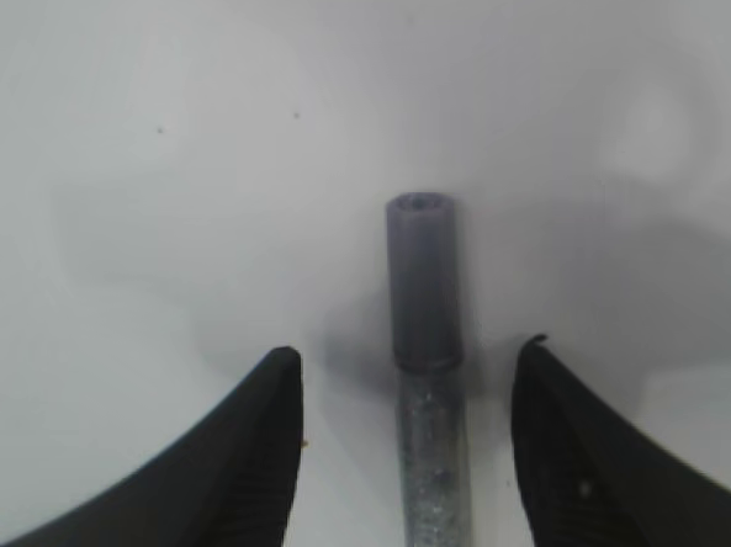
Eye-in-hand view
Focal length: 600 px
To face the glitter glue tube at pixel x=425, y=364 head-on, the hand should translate 0 cm to the right and 1 cm up.
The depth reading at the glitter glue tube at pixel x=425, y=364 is 11 cm.
